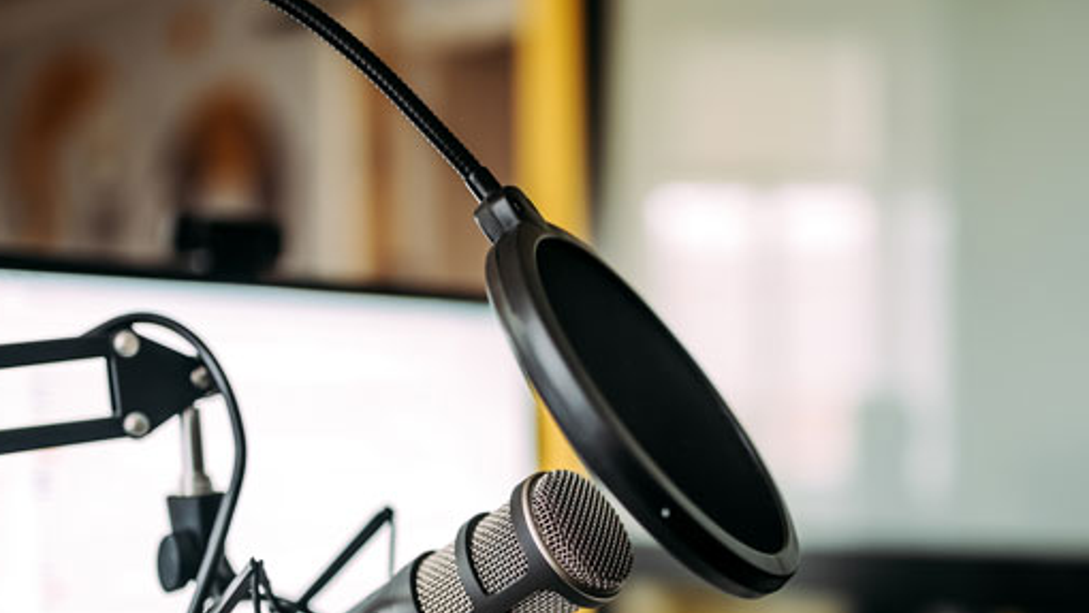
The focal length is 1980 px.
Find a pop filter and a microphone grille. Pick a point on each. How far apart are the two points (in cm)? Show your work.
Pop filter: at (635, 402), depth ≈ 64.8 cm
Microphone grille: at (507, 562), depth ≈ 69.5 cm
Gap across the image ≈ 7.1 cm
Depth gap = 69.5 - 64.8 = 4.7 cm
Distance = √(gap across the image² + depth gap²) = √(7.1² + 4.7²) = 8.5 cm
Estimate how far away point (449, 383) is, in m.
1.071
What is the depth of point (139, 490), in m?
0.914
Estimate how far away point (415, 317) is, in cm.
104.2
